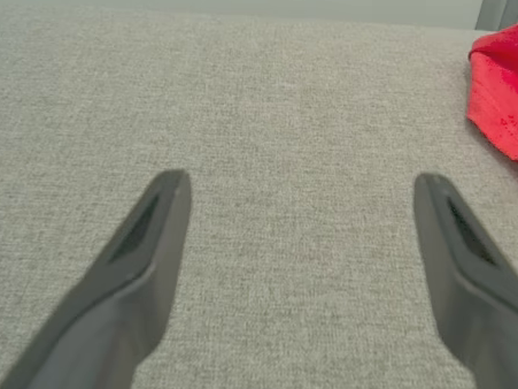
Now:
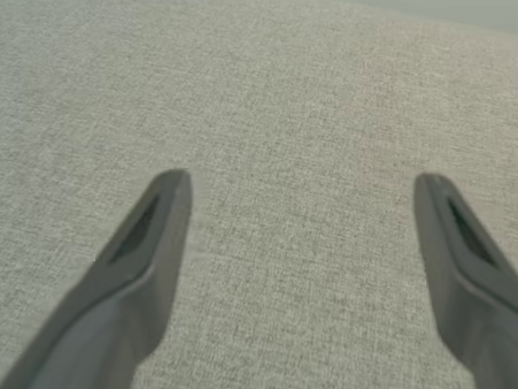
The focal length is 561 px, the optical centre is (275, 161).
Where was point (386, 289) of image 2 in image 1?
[225, 379]
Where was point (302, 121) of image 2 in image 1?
[124, 170]
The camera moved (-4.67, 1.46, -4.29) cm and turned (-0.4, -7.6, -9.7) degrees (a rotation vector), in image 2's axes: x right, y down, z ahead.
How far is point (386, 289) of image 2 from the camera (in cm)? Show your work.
In image 1: (225, 379)
Lens distortion: small
Corrected for the turn = (225, 379) rotated by (0.4, 7.6, 9.7) degrees = (264, 368)
Disparity in x = 264 - 386 = -122 px
Pixels from centre = 264 - 275 = -11 px
Depth = (focal length * move right - pixels from centre * move ahead) / disparity = (561 * (-4.67) - (-11) * (-4.29)) / (-122) = (-2619.87 - 47.19) / (-122) = -2667.06 / (-122) = 21.9 cm
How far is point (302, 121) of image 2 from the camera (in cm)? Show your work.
In image 1: (124, 170)
Lens distortion: small
Corrected for the turn = (124, 170) rotated by (0.4, 7.6, 9.7) degrees = (202, 147)
Disparity in x = 202 - 302 = -100 px
Pixels from centre = 202 - 275 = -73 px
Depth = (focal length * move right - pixels from centre * move ahead) / disparity = (561 * (-4.67) - (-73) * (-4.29)) / (-100) = (-2619.87 - 313.17) / (-100) = -2933.04 / (-100) = 29.3 cm
